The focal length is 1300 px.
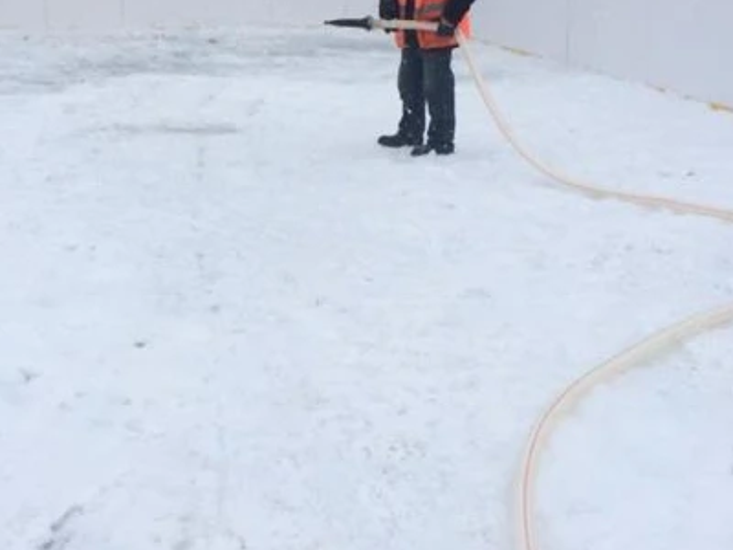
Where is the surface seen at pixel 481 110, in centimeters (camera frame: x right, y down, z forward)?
(91, -131, 1037)

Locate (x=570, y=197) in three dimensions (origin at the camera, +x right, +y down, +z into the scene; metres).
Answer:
(1.09, -0.43, 7.06)

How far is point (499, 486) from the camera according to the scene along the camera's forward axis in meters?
3.53

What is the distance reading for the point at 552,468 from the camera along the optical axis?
3638 millimetres

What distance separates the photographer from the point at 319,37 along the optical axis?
53.6 ft

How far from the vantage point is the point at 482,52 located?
1529 cm

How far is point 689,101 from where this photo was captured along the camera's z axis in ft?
36.1

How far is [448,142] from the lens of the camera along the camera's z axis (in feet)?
26.7

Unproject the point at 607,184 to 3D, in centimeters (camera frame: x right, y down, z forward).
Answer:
(135, -52, 746)

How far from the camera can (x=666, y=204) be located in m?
6.84

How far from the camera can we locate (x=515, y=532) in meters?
3.19

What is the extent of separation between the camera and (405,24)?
7.77 metres
